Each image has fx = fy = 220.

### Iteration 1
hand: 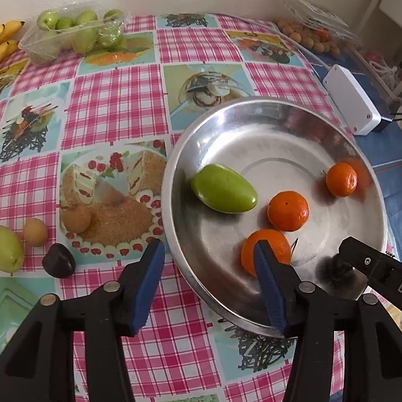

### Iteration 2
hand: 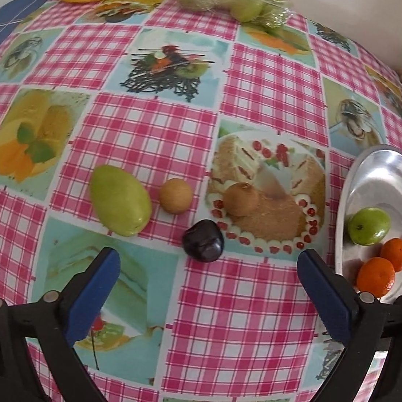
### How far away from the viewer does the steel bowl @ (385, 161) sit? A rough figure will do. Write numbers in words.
Nineteen centimetres

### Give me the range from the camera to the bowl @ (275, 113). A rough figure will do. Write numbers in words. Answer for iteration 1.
Twenty-three centimetres

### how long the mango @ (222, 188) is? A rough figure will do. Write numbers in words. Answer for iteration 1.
Six centimetres

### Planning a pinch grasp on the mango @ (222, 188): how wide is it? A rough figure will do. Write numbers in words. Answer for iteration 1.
Four centimetres

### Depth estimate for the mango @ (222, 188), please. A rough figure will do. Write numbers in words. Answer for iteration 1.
Eighteen centimetres

